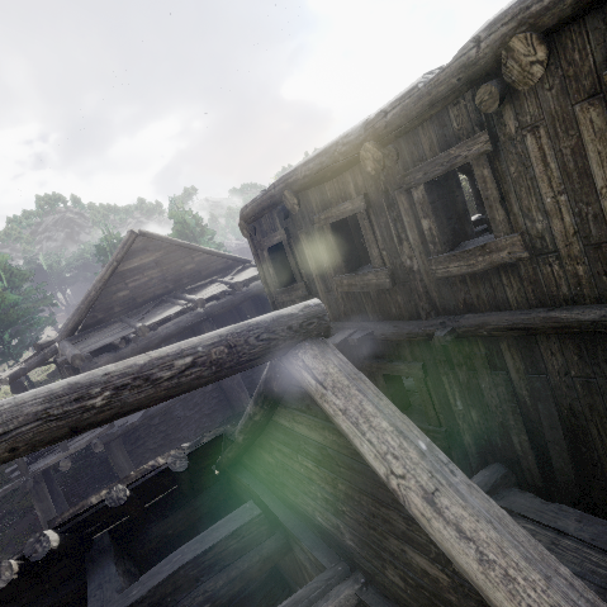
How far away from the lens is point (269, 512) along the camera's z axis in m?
6.34

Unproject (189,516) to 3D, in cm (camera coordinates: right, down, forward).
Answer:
(-216, 404, 772)

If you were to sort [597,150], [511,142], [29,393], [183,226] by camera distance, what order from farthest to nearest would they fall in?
[183,226] → [511,142] → [597,150] → [29,393]

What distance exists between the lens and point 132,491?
231 inches

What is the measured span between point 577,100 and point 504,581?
373 cm

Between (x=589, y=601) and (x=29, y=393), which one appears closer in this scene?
(x=589, y=601)

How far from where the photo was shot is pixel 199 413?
17.1 metres

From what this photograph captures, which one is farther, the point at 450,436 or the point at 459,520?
the point at 450,436

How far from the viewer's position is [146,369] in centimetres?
336

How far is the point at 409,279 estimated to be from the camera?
19.1 ft

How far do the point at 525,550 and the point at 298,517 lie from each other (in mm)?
3630

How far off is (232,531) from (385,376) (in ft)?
11.3

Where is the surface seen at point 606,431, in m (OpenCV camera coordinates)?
(3.29, 1.39, 4.37)

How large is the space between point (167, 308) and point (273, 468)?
11.5 m

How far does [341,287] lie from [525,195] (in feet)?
11.5

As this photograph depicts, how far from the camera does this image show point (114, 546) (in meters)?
6.75

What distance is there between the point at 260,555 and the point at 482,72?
654 cm

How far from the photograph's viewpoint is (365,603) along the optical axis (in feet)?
12.9

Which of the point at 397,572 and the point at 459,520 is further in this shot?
the point at 397,572

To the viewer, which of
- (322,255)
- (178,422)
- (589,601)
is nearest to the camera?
(589,601)

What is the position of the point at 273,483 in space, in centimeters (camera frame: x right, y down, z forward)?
(-44, 262, 593)

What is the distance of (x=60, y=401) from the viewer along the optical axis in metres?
3.10

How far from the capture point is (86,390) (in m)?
3.17
